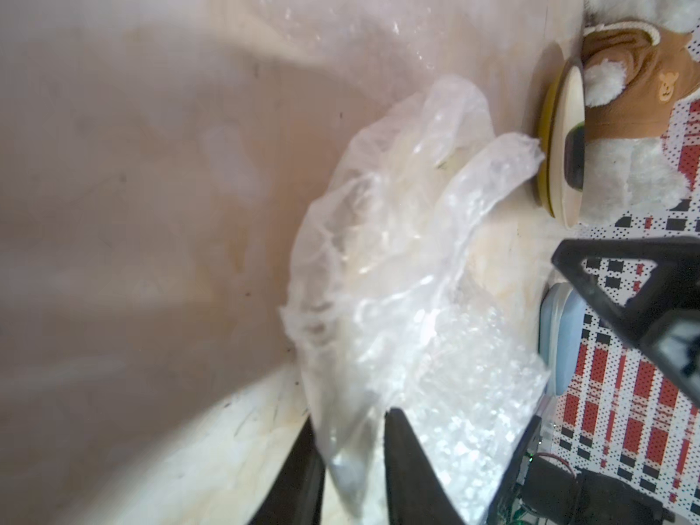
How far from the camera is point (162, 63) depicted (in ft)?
0.243

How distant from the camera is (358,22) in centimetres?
11.5

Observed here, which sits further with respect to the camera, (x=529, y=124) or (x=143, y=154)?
(x=529, y=124)

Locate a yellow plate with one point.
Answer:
[545,136]

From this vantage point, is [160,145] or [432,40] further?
[432,40]

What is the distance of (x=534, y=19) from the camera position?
24.5 cm

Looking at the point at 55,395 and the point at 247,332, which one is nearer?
the point at 55,395

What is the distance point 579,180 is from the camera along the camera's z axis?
0.361m

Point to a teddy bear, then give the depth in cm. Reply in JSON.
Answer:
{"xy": [639, 90], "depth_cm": 34.1}

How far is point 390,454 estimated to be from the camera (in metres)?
0.074

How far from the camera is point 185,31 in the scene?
0.076 meters

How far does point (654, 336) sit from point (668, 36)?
43.0cm

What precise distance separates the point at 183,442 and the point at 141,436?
0.013 metres

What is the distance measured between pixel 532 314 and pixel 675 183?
26.5 cm

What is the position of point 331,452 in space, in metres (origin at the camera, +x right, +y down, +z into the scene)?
(-0.005, 0.047, 0.079)

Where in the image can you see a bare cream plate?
(568, 159)

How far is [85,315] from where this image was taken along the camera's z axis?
0.072 metres

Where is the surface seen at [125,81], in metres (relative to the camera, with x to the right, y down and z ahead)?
(-0.053, -0.040, 0.070)

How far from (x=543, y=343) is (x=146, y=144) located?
0.502m

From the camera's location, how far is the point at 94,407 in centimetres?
7.6
